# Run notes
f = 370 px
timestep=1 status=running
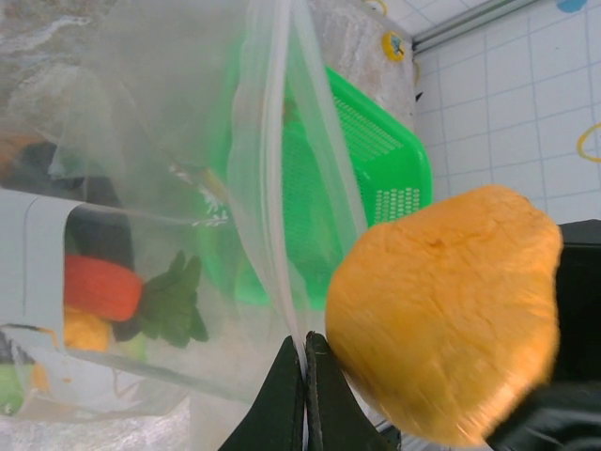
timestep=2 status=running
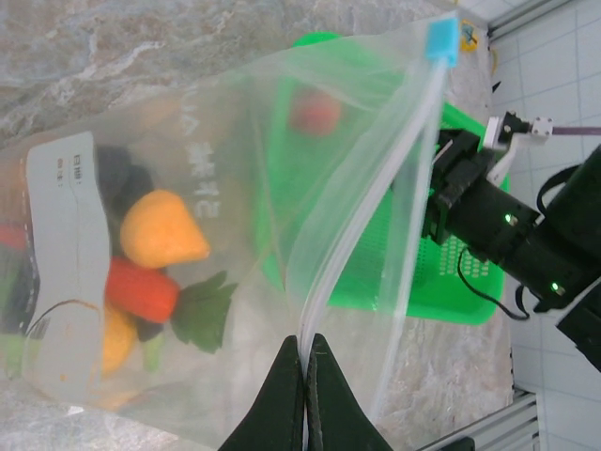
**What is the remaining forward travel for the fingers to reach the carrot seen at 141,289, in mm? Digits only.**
193

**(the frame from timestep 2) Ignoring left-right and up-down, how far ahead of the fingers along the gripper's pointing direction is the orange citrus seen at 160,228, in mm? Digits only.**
220

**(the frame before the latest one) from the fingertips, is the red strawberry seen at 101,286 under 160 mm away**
no

